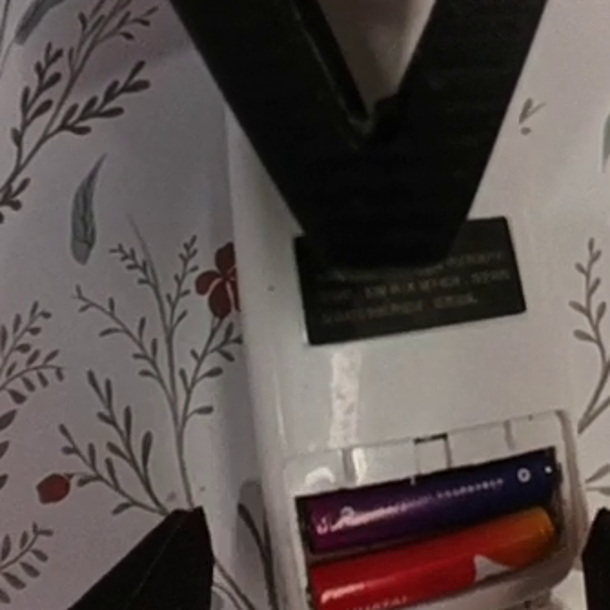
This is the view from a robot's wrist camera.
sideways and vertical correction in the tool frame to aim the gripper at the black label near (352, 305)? 0.8 centimeters to the left, 3.4 centimeters up
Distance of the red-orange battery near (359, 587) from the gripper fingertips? 0.9 centimeters
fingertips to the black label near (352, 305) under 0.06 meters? yes
